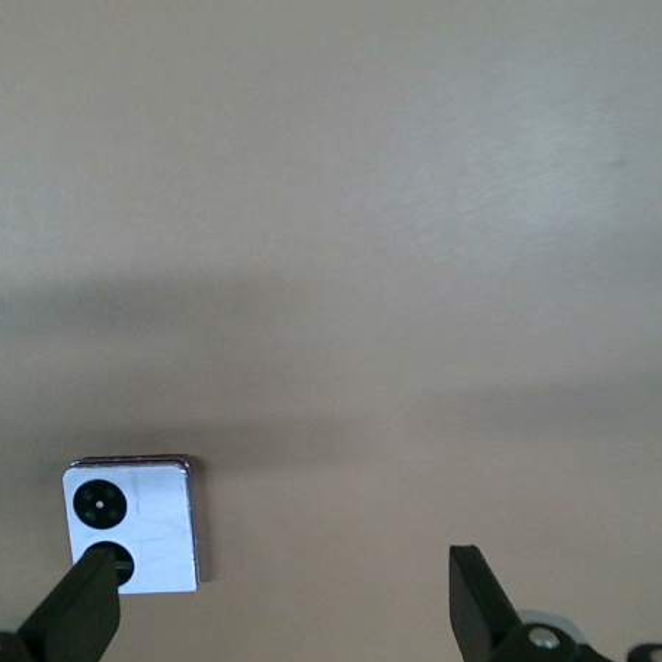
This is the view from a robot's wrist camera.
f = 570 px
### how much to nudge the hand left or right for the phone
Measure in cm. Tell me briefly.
Close to 9.8 centimeters to the left.

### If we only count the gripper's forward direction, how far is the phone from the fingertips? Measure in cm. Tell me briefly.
16.3 centimeters in the pointing direction.

